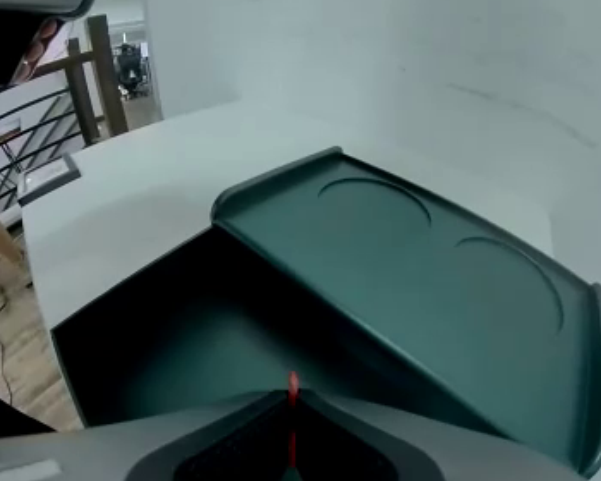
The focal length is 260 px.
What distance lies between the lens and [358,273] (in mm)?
139

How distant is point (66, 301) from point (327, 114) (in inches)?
23.48

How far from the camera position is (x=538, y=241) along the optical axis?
0.960 ft

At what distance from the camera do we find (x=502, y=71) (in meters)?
0.324

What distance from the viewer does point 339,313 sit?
0.121m

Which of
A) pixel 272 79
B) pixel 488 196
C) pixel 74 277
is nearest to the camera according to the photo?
pixel 74 277

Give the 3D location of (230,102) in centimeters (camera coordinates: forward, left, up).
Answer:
(76.5, 21.6, 43.9)

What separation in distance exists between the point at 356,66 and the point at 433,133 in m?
0.207

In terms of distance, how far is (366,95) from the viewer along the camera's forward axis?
1.648 ft

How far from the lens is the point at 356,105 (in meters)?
0.528

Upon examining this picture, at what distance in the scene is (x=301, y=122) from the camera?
22.51 inches

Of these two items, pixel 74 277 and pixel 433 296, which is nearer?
pixel 433 296

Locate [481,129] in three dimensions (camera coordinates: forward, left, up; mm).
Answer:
(392, -317, 201)

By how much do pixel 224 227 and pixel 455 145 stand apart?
0.468m

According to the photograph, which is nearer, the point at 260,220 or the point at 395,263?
the point at 395,263

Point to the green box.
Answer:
(165, 342)

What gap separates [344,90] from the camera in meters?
0.527

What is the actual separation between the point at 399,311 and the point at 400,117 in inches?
18.89
